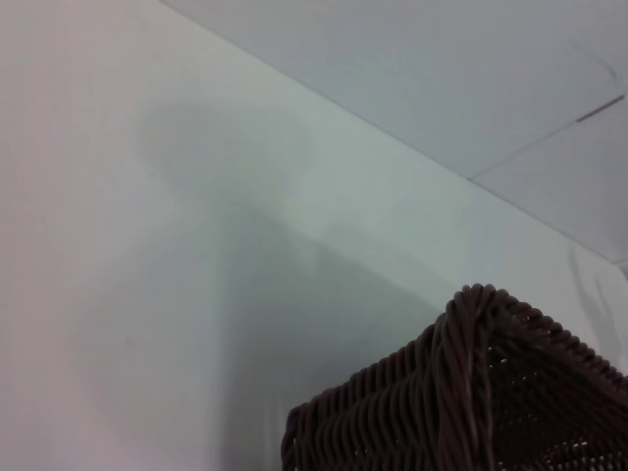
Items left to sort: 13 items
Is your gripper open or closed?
I can't tell, because I don't see my gripper's fingers clearly in this view.
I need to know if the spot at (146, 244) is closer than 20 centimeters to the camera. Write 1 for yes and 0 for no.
0
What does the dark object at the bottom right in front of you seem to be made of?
It seems to be made of woven wicker or rattan-like strands.
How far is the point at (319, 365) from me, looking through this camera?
34.1 centimeters
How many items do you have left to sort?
I have 13 items left to sort.
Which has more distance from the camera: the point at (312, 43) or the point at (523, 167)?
The point at (523, 167)
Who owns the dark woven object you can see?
I can't tell from the photo.
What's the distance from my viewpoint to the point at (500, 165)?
56.8 centimeters
